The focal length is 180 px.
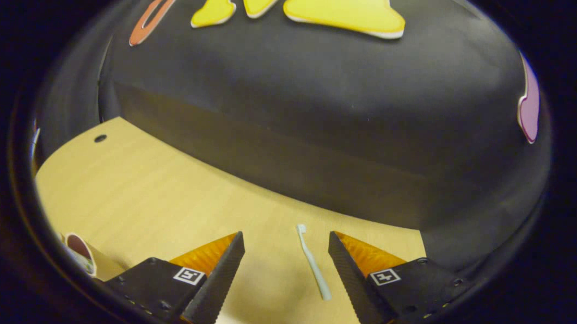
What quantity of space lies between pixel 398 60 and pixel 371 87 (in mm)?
61

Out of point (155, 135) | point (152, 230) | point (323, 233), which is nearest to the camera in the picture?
point (152, 230)

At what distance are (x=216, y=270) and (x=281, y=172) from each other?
0.775ft

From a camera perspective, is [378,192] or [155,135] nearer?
[378,192]

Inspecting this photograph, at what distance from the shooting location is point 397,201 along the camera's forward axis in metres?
0.272

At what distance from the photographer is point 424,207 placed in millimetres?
261

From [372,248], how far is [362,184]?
17.7cm

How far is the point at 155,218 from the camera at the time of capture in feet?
0.670

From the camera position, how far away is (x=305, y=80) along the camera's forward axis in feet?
0.709

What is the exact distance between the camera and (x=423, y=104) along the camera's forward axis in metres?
0.176

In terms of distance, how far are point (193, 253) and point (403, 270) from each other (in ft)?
0.440

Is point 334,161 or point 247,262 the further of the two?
point 334,161

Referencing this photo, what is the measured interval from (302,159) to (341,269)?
0.201m

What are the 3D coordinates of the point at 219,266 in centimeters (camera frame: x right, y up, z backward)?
(-4.2, -7.3, -8.7)

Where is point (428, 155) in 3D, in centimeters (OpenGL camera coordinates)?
(20.7, 1.4, -20.7)

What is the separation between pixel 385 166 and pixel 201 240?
0.960 ft

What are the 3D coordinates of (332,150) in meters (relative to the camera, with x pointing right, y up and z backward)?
(0.065, 0.019, -0.256)

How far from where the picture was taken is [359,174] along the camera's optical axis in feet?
0.869

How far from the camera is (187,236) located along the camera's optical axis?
20.2 centimetres

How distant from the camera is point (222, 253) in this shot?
0.353ft

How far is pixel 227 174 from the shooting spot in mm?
344

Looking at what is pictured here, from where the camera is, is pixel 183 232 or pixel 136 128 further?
pixel 136 128

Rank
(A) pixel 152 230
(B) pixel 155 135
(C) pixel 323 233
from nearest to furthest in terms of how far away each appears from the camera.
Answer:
(A) pixel 152 230
(C) pixel 323 233
(B) pixel 155 135
